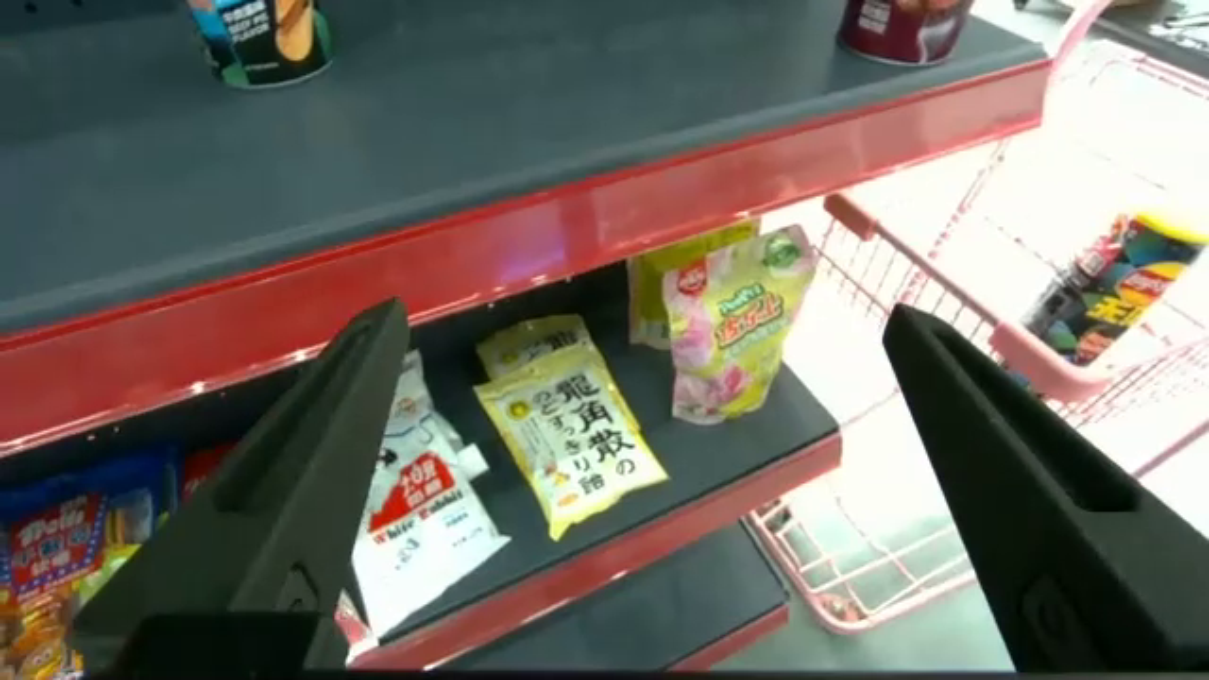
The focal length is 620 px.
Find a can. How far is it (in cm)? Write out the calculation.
Position in the image: (1115, 284)
Endpoints: (1085, 252), (1146, 313)
Size in the image = sqrt((1146 - 1085)^2 + (313 - 252)^2) = 86 px
True size: about 6.8 cm
Depth = focal length * true size / size in the image = 620 * 6.8 / 86 = 49.0 cm
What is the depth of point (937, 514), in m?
1.172
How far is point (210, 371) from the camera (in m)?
0.242
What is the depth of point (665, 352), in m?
0.744
